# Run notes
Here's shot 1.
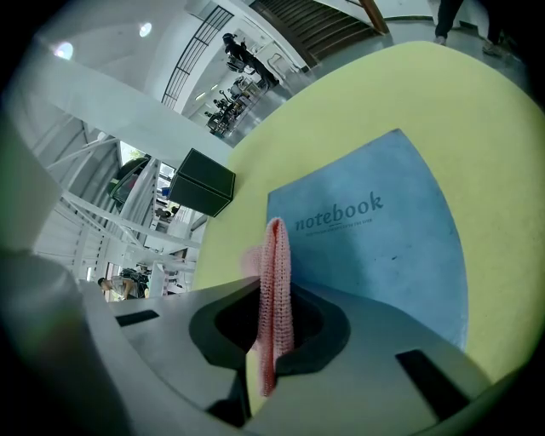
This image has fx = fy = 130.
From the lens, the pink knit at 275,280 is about 8.8 cm away.
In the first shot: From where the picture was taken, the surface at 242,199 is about 22.6 cm away.
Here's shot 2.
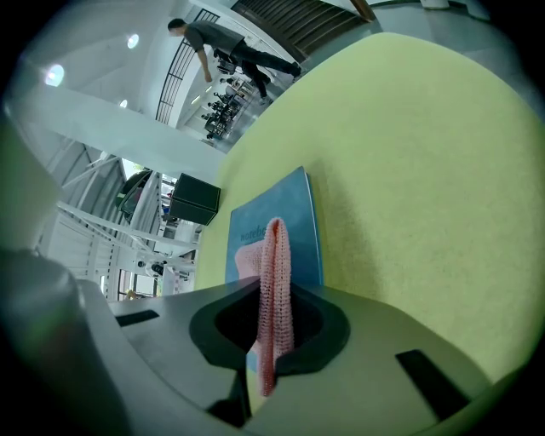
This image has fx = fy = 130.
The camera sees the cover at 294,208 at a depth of 11.0 cm.
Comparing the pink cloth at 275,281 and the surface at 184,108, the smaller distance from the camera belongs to the pink cloth at 275,281.
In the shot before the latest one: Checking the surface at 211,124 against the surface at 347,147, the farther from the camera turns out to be the surface at 211,124.
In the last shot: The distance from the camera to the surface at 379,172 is 7.4 cm.
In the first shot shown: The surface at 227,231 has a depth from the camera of 22.2 cm.
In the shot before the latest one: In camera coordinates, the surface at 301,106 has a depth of 19.5 cm.
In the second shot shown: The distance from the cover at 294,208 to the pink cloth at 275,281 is 6.2 cm.
